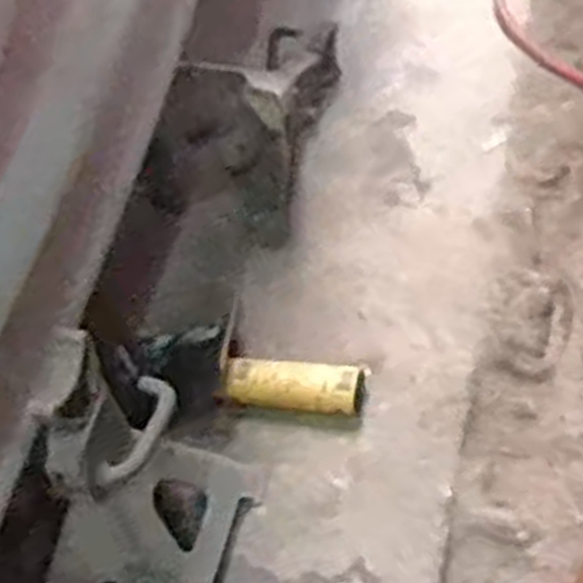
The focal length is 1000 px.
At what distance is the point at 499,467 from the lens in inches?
41.11

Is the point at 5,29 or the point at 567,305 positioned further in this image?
the point at 567,305

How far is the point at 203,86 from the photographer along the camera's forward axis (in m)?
1.297

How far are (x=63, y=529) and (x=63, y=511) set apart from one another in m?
0.017

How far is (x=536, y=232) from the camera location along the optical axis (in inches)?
47.94

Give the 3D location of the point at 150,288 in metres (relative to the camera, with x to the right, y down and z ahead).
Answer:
(-0.168, -0.002, 1.206)

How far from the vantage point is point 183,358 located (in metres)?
1.131

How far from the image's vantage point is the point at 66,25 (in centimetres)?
85.6

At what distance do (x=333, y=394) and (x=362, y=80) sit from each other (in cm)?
56.2

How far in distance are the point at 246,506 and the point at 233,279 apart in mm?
331

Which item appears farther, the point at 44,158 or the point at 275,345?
the point at 275,345

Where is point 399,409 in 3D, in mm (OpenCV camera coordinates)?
(115, 126, 1057)

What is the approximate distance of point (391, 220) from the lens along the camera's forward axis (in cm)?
124.3

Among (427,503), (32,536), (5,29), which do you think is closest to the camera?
(5,29)

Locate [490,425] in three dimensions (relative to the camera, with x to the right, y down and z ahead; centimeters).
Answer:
(21.3, 14.4, 106.6)

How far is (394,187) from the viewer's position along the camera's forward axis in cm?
127.9

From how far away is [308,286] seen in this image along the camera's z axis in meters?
1.212

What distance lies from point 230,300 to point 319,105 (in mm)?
354

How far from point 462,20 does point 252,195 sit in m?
0.440

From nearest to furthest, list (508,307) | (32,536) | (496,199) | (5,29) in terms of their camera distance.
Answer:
1. (5,29)
2. (32,536)
3. (508,307)
4. (496,199)

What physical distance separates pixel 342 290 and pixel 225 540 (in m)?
0.360

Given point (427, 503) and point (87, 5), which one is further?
point (427, 503)

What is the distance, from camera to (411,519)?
0.978 m
